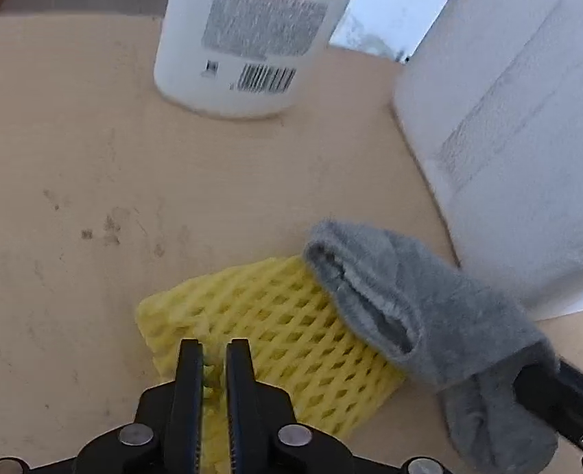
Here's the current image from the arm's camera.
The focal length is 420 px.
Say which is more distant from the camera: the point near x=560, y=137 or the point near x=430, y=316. the point near x=560, y=137
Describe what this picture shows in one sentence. A yellow textured cloth and a grey cloth lie on a tan surface near a white container with a barcode and another pale object, with black gripper parts in the foreground.
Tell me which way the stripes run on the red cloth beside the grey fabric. The cloth beside the grey fabric is yellow with a dimpled texture, not red and striped.
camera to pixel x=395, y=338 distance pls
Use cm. 14.1cm
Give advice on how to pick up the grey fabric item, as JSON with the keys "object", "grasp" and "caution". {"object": "grey fabric item", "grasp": "pinch a raised fold and lift gently", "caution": "avoid also catching the yellow cloth underneath"}
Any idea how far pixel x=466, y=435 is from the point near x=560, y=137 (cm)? 13.8cm
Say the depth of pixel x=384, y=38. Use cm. 152.7cm
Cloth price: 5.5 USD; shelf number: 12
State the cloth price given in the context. 5.5 USD
